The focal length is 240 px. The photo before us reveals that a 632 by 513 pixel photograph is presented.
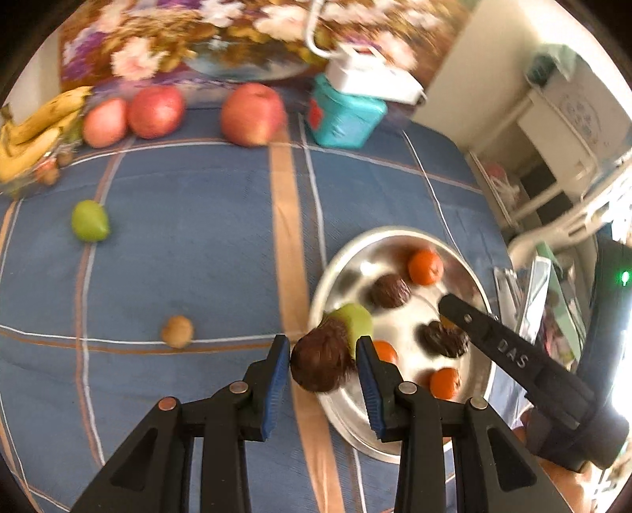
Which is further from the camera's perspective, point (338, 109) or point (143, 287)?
point (338, 109)

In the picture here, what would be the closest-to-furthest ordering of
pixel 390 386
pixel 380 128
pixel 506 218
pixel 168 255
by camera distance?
pixel 390 386, pixel 168 255, pixel 380 128, pixel 506 218

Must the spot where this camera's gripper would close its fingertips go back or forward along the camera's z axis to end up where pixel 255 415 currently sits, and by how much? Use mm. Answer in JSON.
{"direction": "back", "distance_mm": 64}

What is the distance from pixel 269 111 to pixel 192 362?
0.26 m

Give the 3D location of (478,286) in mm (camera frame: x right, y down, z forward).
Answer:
(196, 12, 253)

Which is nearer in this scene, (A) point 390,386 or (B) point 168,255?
(A) point 390,386

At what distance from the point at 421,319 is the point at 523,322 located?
0.628ft

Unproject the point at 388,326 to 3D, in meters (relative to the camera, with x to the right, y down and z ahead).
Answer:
(0.069, 0.050, 0.232)

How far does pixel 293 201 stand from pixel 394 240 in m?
0.11

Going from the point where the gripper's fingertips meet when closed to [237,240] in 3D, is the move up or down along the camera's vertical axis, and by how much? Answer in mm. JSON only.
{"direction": "up", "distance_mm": 67}

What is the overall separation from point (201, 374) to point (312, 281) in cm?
12.7

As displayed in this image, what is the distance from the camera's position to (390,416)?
65mm

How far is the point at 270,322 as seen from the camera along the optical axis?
19.8cm

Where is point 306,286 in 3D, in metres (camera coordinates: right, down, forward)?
(-0.012, 0.009, 0.217)

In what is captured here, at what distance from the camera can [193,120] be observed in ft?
0.80

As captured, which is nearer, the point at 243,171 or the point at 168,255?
the point at 168,255

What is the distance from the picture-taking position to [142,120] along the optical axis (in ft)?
0.59

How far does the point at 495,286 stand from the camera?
319mm

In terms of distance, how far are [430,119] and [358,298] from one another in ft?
1.51

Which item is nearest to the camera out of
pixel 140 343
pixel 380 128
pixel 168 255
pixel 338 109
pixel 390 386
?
pixel 390 386

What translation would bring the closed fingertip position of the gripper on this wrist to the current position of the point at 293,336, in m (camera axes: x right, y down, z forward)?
(-0.022, 0.015, 0.070)

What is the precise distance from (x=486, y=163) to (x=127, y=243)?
70.6cm

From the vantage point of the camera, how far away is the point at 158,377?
152 mm

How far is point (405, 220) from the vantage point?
0.28 metres

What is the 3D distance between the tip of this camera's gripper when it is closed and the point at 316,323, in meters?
0.05

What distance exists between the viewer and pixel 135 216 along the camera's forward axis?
18.2 centimetres

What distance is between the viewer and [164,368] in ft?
0.51
